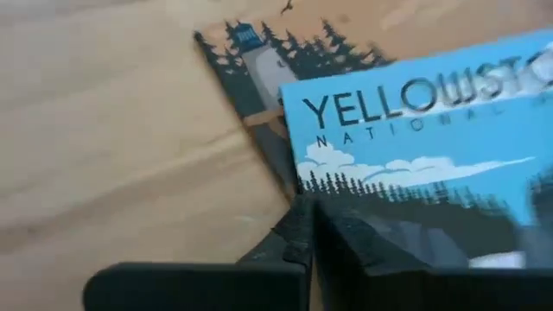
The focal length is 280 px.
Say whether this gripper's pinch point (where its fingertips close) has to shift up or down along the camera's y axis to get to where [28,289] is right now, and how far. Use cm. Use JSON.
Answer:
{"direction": "down", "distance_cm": 2.3}

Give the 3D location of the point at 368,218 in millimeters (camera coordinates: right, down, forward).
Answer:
(36, 24, 111)

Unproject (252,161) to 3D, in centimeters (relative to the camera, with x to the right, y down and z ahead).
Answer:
(-1.1, 0.2, 11.5)

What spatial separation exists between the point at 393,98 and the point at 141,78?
0.11 metres

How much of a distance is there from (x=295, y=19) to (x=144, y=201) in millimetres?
113

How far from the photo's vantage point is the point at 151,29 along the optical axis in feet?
0.42

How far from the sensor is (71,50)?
0.12m

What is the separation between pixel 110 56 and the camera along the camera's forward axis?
121 millimetres

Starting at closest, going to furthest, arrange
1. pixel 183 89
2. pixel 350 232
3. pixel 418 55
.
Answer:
pixel 350 232
pixel 183 89
pixel 418 55

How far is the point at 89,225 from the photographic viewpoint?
0.10 m

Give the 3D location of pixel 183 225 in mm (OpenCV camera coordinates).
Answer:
(-35, 25, 103)

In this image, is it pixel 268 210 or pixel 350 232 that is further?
pixel 268 210

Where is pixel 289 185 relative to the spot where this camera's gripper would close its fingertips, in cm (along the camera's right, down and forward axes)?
(-0.6, -0.8, 0.3)

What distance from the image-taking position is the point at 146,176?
0.11 meters

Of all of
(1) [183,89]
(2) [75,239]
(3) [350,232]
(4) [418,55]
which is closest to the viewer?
(3) [350,232]

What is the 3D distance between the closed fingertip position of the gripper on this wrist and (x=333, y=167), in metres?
0.02

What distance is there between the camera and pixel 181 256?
0.10 m

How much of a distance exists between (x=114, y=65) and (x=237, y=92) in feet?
0.18

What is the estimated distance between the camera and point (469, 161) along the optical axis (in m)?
0.12

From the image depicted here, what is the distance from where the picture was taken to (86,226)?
97 millimetres

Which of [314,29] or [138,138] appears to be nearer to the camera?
[138,138]

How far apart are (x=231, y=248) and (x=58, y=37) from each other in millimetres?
117

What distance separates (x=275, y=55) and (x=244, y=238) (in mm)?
85

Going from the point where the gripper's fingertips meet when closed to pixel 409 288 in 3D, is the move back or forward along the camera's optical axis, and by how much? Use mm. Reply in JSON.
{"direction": "back", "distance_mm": 74}

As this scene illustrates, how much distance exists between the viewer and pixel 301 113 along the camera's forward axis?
12.0cm

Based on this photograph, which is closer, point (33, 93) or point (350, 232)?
point (350, 232)

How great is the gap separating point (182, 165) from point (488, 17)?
0.647 ft
